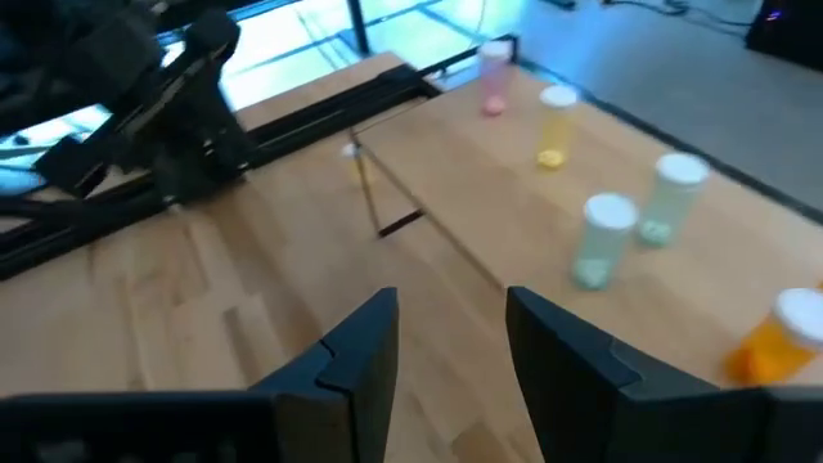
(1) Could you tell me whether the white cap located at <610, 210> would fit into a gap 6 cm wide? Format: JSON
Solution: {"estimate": true}
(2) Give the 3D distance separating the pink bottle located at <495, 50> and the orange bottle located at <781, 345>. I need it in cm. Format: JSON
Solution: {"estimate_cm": 28}
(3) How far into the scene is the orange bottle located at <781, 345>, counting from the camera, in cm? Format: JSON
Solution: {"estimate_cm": 19}
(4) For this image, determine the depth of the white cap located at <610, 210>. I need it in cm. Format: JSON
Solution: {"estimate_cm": 22}
